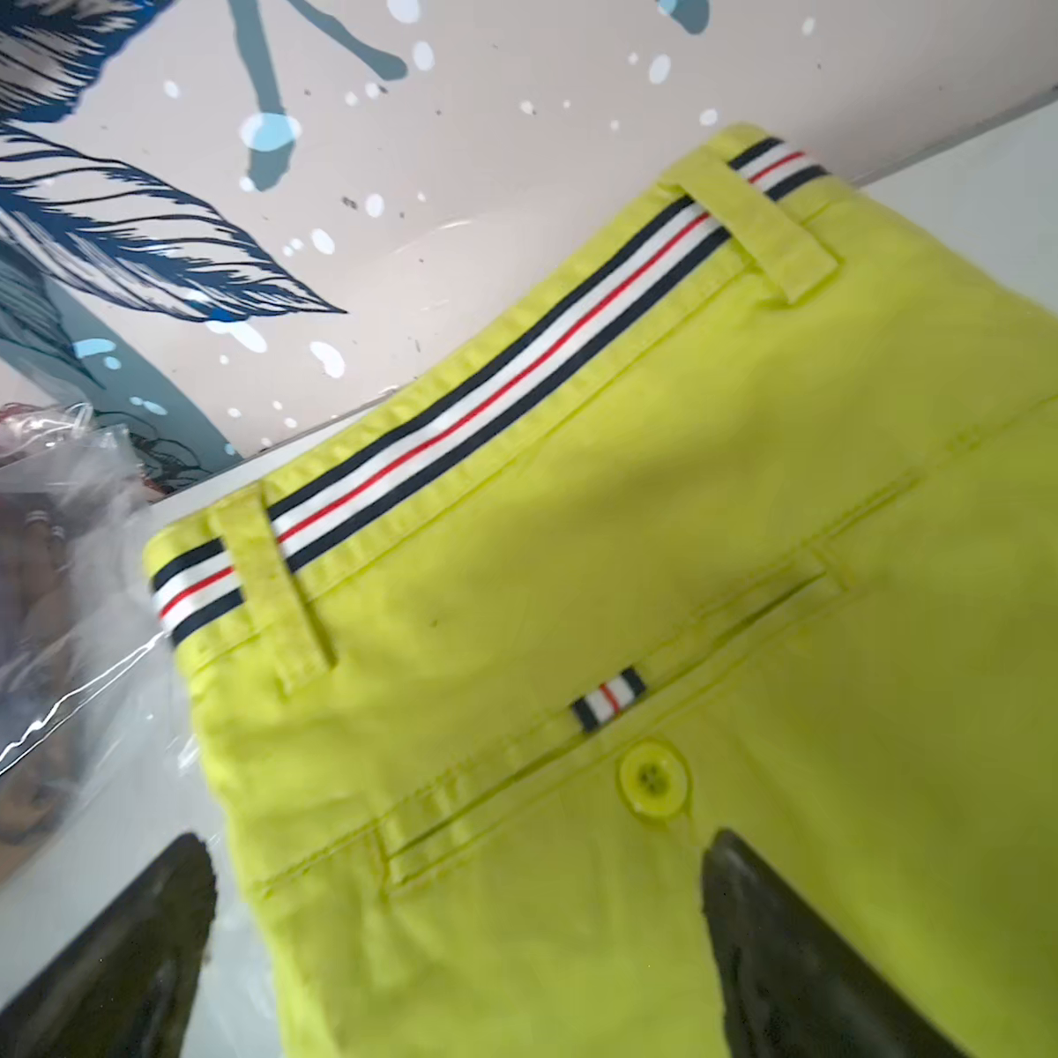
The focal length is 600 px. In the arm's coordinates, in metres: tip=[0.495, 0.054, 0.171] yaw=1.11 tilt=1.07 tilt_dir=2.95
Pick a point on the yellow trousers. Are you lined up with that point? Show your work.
Yellow trousers: at (789, 553)
Where the gripper would land if lowered vertically: (548, 875)
Gap right in the picture ≈ 0.065 m
Gap up in the picture ≈ 0.063 m
Picture right, in the arm's axes = (cos(yaw), sin(yaw)) = (cos(1.11), sin(1.11)) = (0.445, 0.896)
Picture up, in the arm's axes = (-sin(yaw), cos(yaw)) = (-0.896, 0.445)
Move = gap right · picture right + gap up · picture up = 0.065 · (0.445, 0.896) + 0.063 · (-0.896, 0.445) = (-0.028, 0.086) m
Goal = tip + move = (0.495, 0.054) + (-0.028, 0.086) = (0.467, 0.140) m
Distance to move = √((-0.028)² + 0.086²) = 0.090 m
Lined up (within 0.02 m)? 0.090 ≥ 0.02, so no
